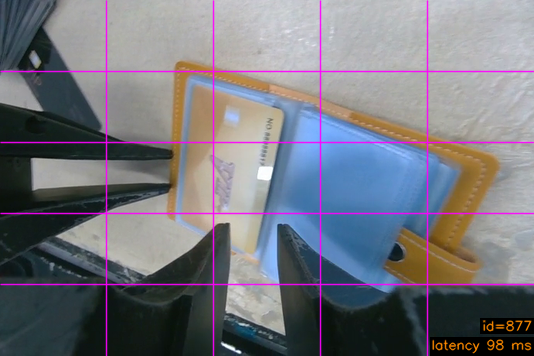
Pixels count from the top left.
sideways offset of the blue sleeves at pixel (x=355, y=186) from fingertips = Right by 44 millimetres
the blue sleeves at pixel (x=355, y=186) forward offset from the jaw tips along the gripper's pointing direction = 11 millimetres
